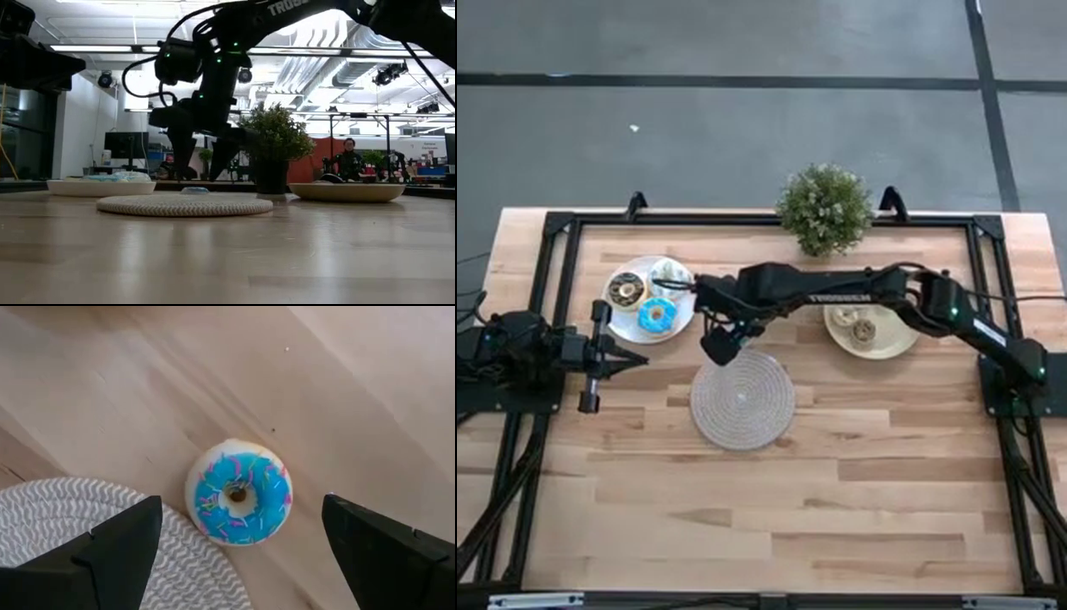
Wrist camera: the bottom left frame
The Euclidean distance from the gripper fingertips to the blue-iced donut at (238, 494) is 2.1 cm.
